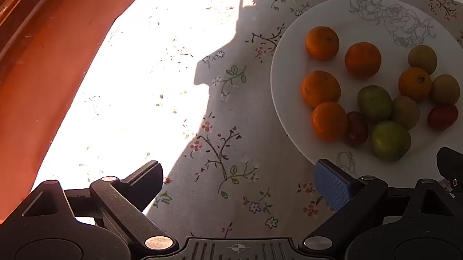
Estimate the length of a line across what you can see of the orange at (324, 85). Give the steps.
Physical size ≈ 3.2 cm
Edge pixels: (300, 93), (338, 82)
Apparent size = √((338 - 300)² + (93 - 82)²) = 40 px
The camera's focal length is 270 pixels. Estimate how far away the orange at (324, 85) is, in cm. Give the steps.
Distance from the camera = focal length × physical size / apparent size = 270 × 3.2 / 40 = 21.6 cm
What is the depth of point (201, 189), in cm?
21.6
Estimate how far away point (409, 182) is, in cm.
16.9
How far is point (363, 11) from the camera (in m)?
0.25
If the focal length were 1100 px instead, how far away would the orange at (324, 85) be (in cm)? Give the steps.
Distance from the camera = focal length × physical size / apparent size = 1100 × 3.2 / 40 = 88.0 cm
